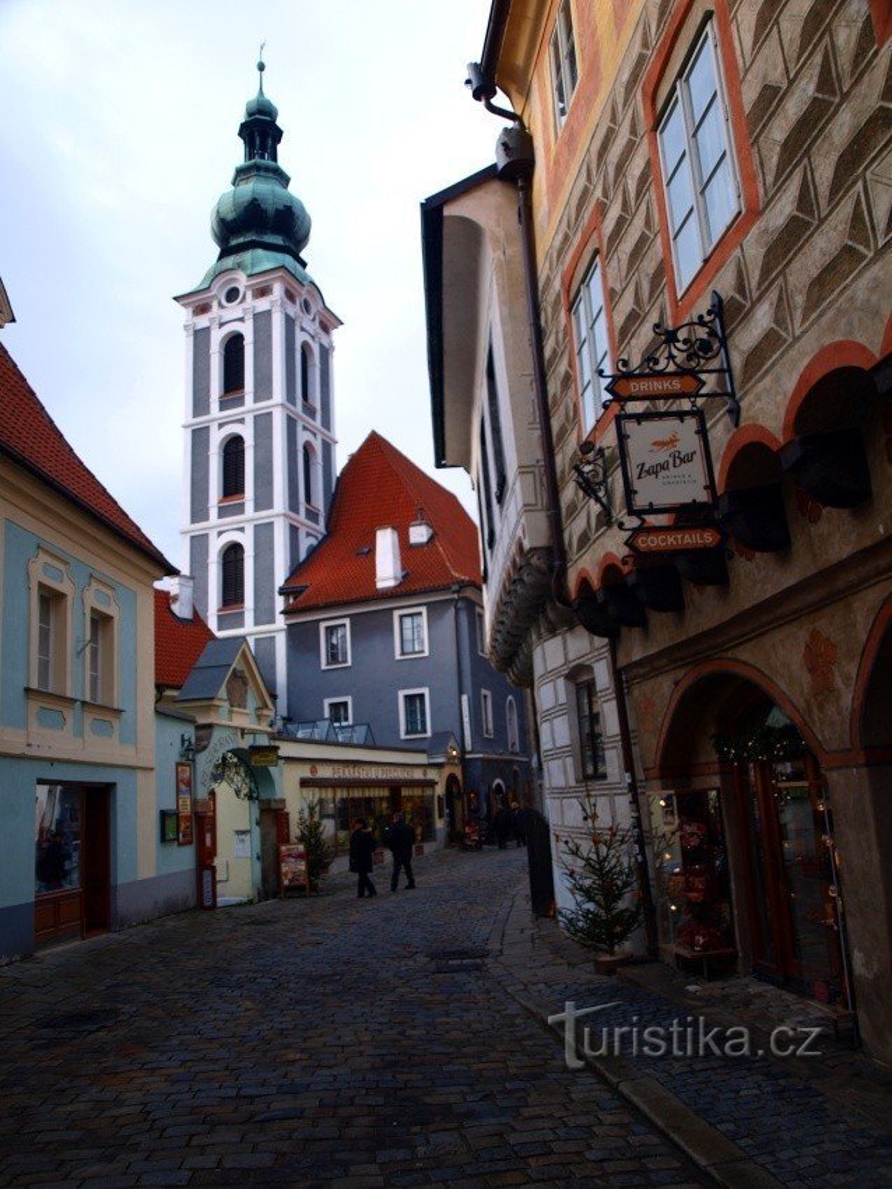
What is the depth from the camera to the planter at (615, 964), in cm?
1003.9
